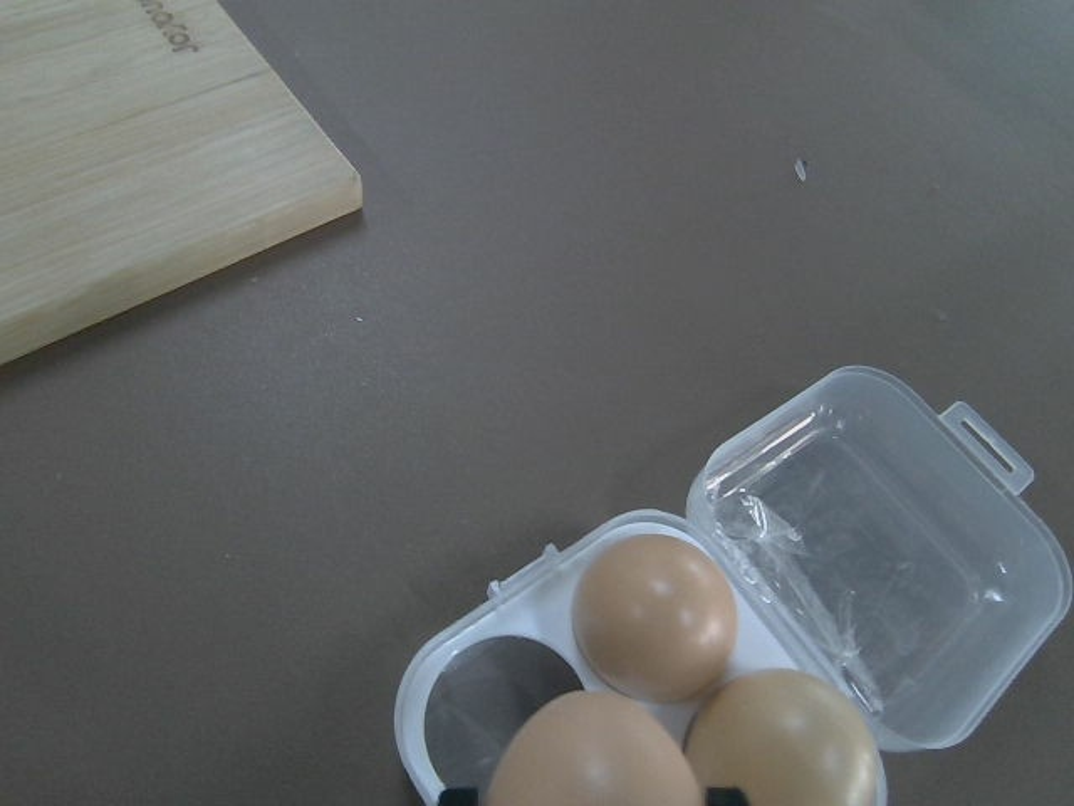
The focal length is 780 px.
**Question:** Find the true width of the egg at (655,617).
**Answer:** The egg at (655,617): about 4.1 centimetres.

